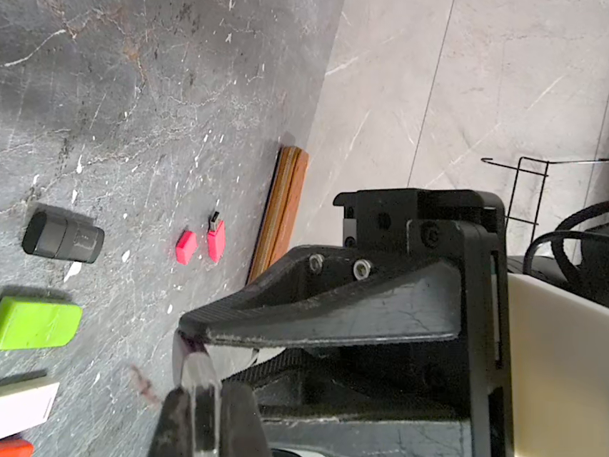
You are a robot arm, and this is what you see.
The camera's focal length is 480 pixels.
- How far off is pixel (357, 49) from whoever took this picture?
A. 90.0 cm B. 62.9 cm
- A
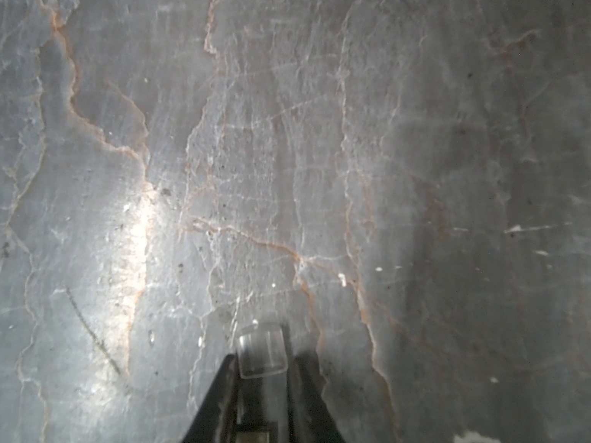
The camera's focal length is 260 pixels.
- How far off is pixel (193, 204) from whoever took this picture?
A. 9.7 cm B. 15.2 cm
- A
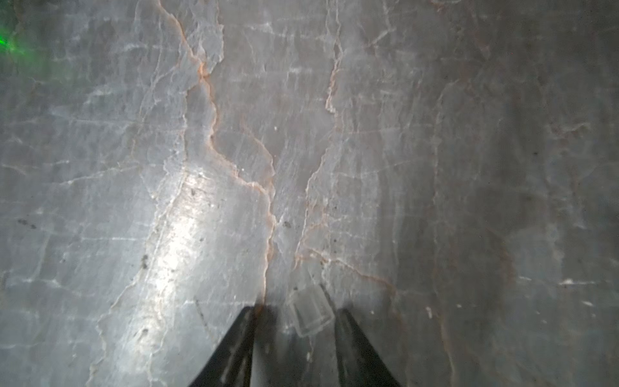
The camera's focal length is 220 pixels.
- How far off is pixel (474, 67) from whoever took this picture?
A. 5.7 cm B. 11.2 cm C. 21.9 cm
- B
